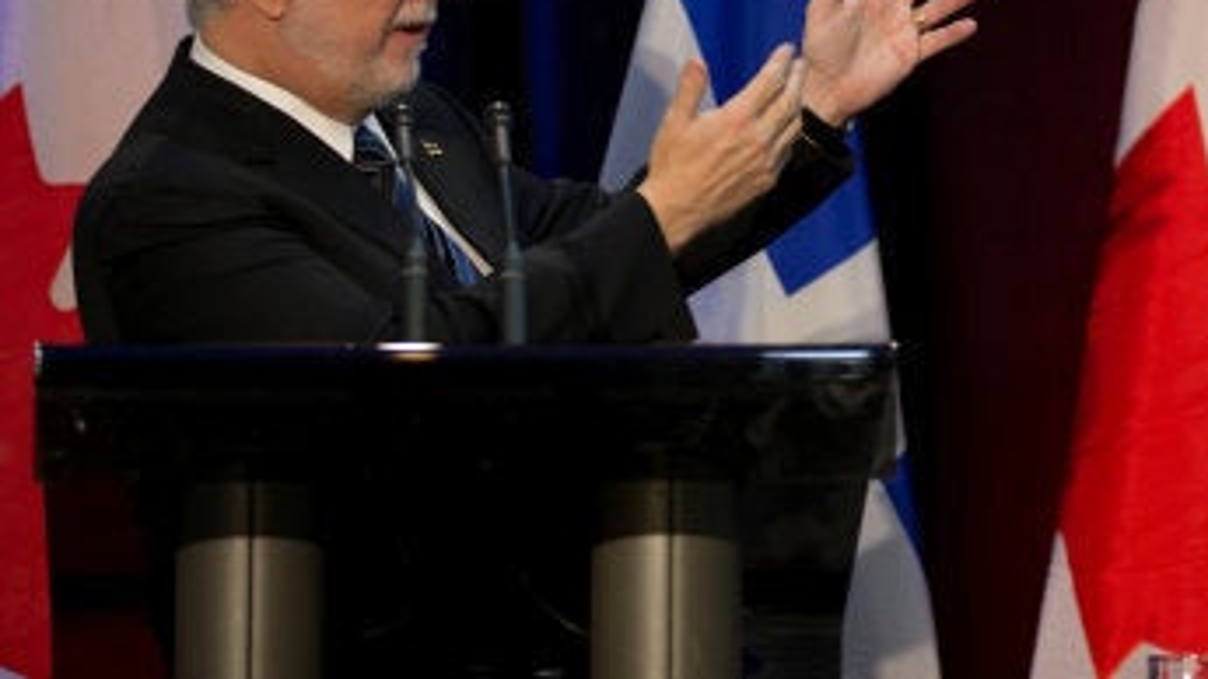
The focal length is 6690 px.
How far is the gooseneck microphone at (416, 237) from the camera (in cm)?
603.9
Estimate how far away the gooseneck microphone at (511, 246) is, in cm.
623.8
